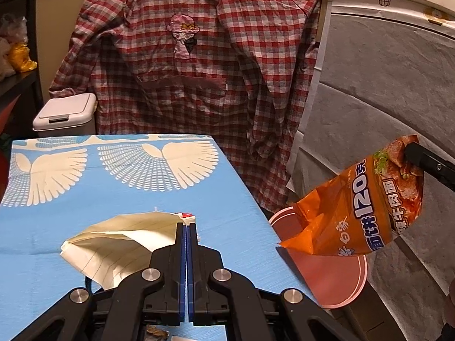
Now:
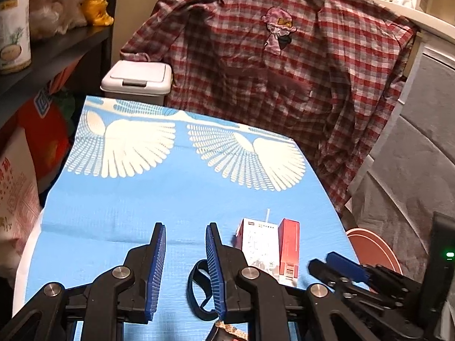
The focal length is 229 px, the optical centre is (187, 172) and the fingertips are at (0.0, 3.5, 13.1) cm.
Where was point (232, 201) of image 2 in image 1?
[136, 206]
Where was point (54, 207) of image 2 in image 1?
out of view
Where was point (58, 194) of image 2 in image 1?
out of view
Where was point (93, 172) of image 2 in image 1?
[21, 203]
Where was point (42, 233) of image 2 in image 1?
out of view
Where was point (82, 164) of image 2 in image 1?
[14, 198]
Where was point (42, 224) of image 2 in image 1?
out of view
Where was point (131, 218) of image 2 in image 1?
[47, 233]
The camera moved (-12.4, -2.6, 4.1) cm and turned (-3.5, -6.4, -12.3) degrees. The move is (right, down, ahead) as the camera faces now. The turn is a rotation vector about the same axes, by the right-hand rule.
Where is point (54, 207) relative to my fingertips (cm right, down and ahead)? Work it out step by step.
Same point in image 1: out of view, so can't triangulate
Depth by eye ≈ 25.8 cm
Right of the camera ≈ -17.1 cm
Down from the camera ≈ 4.5 cm
From the fingertips = (right, down, depth) - fingertips = (-17.1, 4.5, 25.8) - (0.0, 3.5, 13.1) = (-17.1, 1.0, 12.7) cm
Between the fingers? no
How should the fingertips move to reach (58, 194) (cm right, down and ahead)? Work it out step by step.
Same point in image 1: out of view, so can't triangulate
Depth by eye ≈ 27.4 cm
Right of the camera ≈ -17.4 cm
Down from the camera ≈ 3.0 cm
From the fingertips = (right, down, depth) - fingertips = (-17.4, 3.0, 27.4) - (0.0, 3.5, 13.1) = (-17.4, -0.5, 14.3) cm
Between the fingers? no
